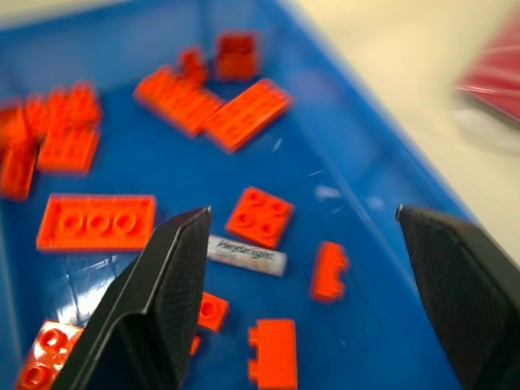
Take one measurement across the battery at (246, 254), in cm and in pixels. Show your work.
Real span ≈ 1.4 cm
Endpoints: (243, 268), (249, 245)
Span in the image = √((249 - 243)² + (268 - 245)²) = 24 px
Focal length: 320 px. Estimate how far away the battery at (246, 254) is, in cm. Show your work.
Distance from the camera = focal length · real span / span in the image = 320 · 1.4 / 24 = 18.7 cm
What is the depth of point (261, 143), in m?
0.226
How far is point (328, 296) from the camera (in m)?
0.176
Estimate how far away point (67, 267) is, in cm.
17.9
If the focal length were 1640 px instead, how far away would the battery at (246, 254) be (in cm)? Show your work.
Distance from the camera = focal length · real span / span in the image = 1640 · 1.4 / 24 = 95.7 cm
